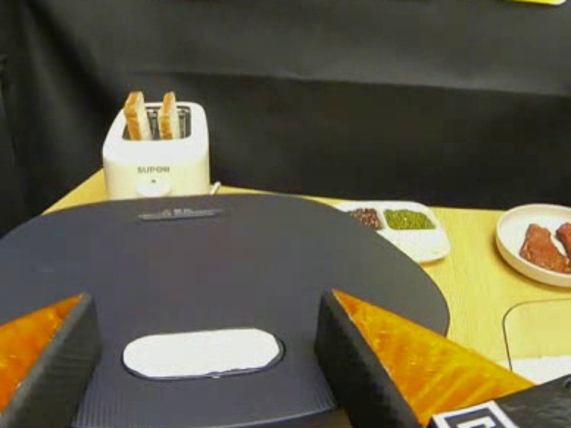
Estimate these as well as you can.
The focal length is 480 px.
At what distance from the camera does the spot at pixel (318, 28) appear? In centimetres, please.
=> 71
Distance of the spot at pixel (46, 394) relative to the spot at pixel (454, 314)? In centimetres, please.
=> 47
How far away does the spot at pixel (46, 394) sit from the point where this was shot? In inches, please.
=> 4
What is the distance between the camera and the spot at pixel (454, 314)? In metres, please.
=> 0.50
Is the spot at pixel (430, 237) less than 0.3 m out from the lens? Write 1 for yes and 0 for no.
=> 0
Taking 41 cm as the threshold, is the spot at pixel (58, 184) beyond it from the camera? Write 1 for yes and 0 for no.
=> 1
